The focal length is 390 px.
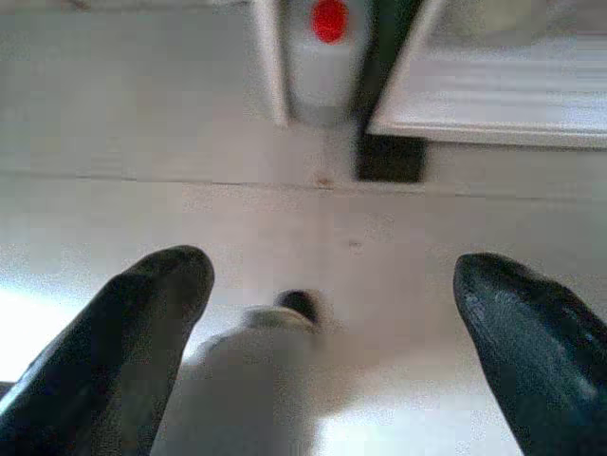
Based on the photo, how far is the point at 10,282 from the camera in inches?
25.29

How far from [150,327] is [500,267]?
0.07 m

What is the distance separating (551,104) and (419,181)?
219mm

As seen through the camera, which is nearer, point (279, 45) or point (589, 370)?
point (589, 370)

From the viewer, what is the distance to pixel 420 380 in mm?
608

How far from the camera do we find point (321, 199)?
2.135ft

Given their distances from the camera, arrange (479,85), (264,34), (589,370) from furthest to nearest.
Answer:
(479,85) > (264,34) > (589,370)

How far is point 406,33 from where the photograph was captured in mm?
382

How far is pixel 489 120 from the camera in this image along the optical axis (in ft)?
1.87

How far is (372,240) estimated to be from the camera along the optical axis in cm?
64.1

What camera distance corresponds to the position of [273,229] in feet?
2.12

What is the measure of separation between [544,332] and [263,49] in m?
0.47

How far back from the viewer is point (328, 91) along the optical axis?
55.1cm

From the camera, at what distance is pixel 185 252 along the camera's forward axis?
9.6 cm

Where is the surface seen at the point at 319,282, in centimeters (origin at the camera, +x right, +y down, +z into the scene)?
(2.5, 9.7, 63.5)

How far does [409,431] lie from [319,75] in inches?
21.52

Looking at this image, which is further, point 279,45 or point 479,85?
point 479,85

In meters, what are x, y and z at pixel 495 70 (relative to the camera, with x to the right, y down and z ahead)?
(0.286, -0.228, 0.572)

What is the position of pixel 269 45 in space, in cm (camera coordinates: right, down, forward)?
(-4.0, -20.9, 45.0)

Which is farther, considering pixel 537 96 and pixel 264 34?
pixel 537 96

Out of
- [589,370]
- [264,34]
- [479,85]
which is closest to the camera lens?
[589,370]

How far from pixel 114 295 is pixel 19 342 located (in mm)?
733

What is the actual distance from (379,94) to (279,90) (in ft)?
0.48
